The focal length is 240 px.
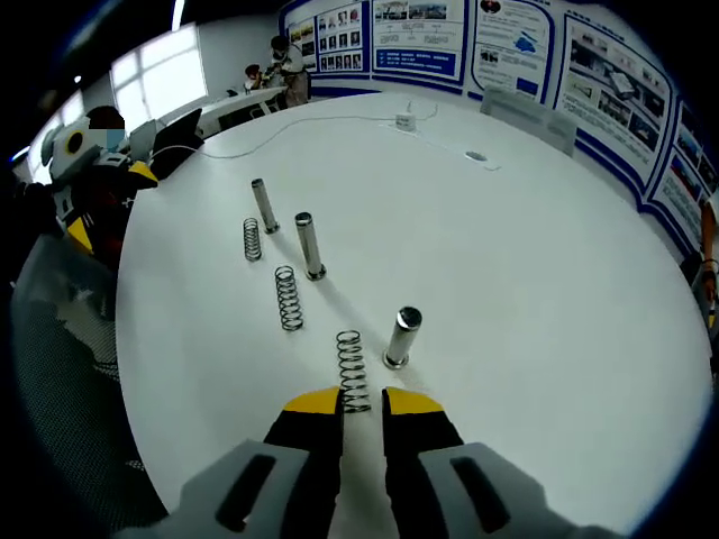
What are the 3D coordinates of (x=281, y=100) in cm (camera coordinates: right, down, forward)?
(-84.5, -182.4, 181.9)

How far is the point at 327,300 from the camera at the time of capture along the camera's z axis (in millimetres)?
175

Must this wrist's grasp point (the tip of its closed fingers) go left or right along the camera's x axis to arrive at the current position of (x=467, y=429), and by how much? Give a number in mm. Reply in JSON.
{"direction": "right", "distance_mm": 60}

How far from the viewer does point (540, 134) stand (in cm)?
61.9

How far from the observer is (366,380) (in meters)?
0.14

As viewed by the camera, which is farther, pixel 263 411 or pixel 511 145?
pixel 511 145

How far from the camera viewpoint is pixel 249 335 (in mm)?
157

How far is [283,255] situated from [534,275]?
0.786ft

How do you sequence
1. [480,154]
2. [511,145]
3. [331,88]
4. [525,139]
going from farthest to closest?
1. [331,88]
2. [525,139]
3. [511,145]
4. [480,154]

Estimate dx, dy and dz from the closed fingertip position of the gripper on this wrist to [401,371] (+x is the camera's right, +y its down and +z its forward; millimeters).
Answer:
(20, -2, 16)

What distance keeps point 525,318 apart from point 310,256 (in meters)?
0.18

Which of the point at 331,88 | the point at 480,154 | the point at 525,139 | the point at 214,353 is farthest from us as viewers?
the point at 331,88

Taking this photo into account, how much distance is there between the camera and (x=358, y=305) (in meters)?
0.17

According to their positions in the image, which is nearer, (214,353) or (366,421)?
(366,421)

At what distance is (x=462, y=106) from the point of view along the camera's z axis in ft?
5.36

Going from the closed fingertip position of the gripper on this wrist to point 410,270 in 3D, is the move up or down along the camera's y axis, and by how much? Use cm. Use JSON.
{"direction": "up", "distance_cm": 6.8}

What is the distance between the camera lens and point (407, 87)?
1.89 metres

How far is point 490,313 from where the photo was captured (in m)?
0.17

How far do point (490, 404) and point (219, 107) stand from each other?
2.33 meters

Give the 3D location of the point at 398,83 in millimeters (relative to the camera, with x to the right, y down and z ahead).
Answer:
(378, -2134, 1930)

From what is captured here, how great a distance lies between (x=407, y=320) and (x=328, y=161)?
0.31m

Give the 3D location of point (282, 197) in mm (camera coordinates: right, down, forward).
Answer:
(-99, -99, 266)

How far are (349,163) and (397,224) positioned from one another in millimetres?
156

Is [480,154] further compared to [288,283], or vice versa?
[480,154]

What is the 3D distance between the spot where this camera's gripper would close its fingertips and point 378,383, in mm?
13

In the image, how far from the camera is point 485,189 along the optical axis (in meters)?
0.28

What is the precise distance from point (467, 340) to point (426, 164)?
0.898 feet
